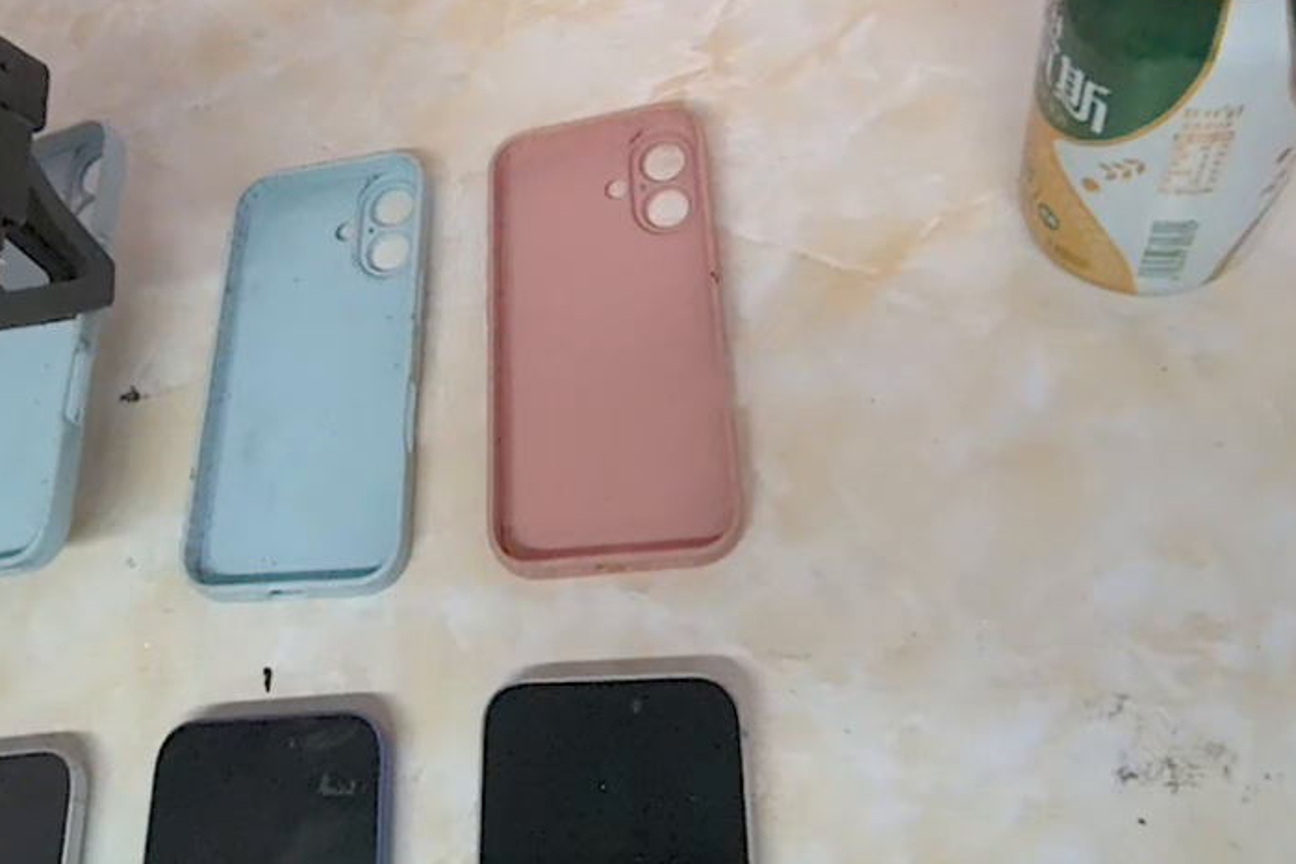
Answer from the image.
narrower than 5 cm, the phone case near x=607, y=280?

Nope

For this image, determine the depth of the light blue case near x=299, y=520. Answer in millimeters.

It's about 396 mm away.

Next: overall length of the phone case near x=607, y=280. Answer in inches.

Estimated 6.0 in.

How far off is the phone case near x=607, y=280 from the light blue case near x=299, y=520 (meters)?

Close to 0.122 m.

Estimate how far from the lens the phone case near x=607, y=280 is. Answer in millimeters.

It's roughly 404 mm from the lens.

